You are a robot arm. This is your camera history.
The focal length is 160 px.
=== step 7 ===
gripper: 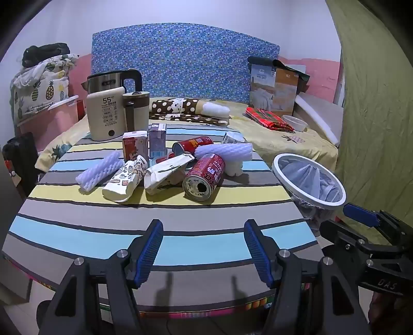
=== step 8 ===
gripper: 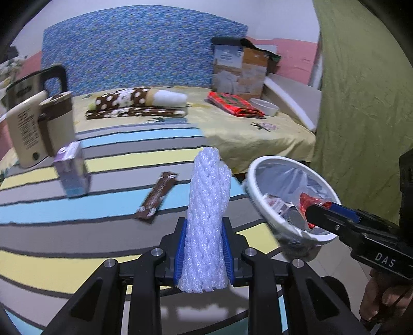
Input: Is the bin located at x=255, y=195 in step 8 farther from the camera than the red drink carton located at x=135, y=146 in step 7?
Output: no
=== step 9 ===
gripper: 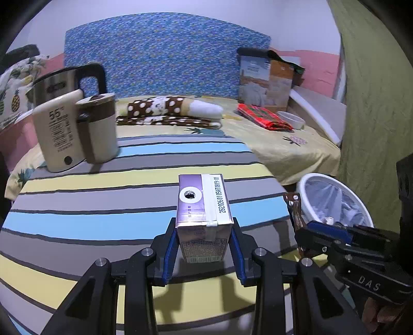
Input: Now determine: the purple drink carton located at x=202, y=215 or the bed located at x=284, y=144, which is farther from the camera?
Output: bed
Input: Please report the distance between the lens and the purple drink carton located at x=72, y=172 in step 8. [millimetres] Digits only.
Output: 161
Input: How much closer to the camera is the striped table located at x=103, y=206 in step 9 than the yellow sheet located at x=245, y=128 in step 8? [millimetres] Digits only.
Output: 491
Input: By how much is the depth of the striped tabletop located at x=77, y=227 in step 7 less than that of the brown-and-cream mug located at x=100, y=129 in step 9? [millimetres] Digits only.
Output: 65
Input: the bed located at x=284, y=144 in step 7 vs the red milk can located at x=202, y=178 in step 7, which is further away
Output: bed
